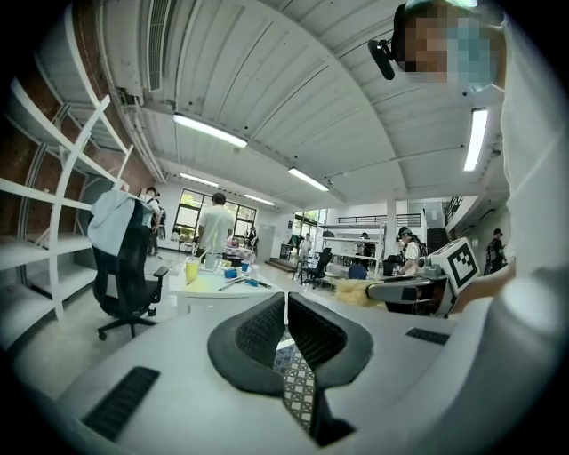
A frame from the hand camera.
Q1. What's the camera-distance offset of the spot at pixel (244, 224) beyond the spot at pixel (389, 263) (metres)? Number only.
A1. 2.80

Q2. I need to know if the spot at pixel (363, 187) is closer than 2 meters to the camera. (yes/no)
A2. no

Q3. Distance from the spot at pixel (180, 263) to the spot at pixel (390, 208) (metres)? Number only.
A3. 5.93

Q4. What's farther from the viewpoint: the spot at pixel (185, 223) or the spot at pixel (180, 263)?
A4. spot at pixel (185, 223)

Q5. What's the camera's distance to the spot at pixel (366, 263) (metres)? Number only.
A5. 3.08

